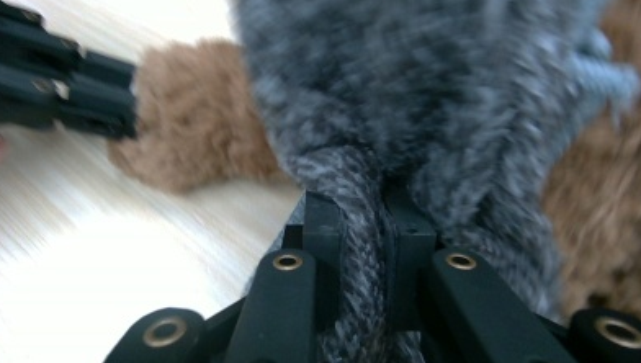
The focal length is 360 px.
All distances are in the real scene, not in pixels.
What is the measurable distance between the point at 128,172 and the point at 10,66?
2.63 inches

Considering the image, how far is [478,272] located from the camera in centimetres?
6.7

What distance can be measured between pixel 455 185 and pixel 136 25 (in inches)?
9.51

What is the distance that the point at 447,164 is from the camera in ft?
0.264

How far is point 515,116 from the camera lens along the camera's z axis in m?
0.072

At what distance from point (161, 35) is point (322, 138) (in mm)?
194

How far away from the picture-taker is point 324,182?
88 mm

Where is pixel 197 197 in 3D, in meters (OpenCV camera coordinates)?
(-0.062, 0.008, 0.179)

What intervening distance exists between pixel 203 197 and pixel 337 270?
0.121 meters

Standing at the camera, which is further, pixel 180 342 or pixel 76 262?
pixel 76 262

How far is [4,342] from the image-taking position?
15.2 cm

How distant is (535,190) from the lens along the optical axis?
76mm

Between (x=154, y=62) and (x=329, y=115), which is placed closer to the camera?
(x=329, y=115)

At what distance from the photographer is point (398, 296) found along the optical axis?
0.078 m

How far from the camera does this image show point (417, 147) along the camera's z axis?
0.087 m

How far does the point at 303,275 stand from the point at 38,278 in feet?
0.530

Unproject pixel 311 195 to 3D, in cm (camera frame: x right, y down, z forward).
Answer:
(-0.2, 0.3, 8.9)

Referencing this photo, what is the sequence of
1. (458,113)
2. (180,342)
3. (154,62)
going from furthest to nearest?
1. (154,62)
2. (458,113)
3. (180,342)

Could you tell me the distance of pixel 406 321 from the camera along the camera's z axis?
0.258 feet

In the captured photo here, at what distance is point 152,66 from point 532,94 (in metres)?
0.148

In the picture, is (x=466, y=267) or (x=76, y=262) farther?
(x=76, y=262)

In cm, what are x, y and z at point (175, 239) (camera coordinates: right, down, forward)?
(-6.9, 2.8, 17.0)

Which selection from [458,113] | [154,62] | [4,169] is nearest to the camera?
[458,113]
